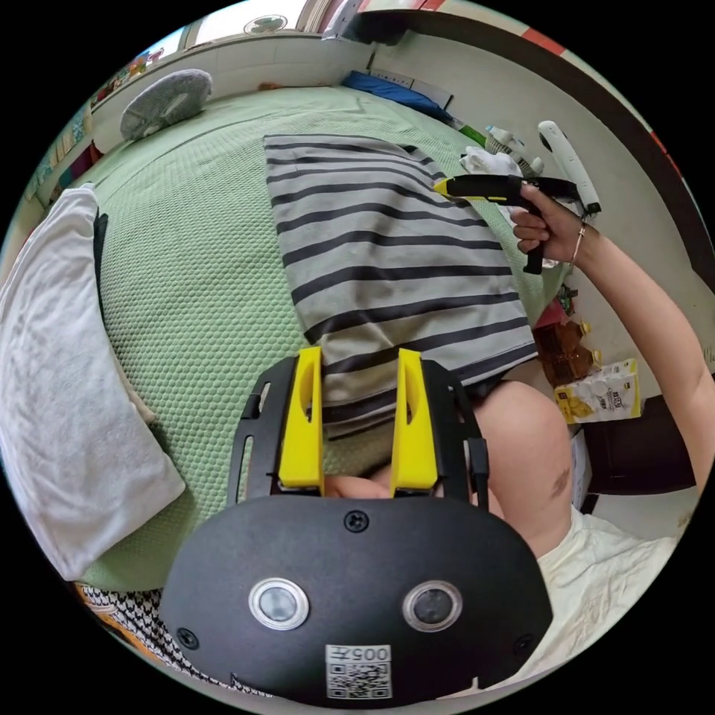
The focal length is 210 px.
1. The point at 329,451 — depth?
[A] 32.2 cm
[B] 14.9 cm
[B] 14.9 cm
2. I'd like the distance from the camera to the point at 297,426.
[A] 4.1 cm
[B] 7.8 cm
[B] 7.8 cm
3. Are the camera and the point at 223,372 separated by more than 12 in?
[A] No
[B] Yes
[A] No
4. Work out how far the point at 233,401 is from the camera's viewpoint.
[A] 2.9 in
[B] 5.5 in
[B] 5.5 in
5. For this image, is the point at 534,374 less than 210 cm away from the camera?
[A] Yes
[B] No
[A] Yes
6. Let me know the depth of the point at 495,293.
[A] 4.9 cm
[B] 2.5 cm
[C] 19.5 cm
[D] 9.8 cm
[C] 19.5 cm
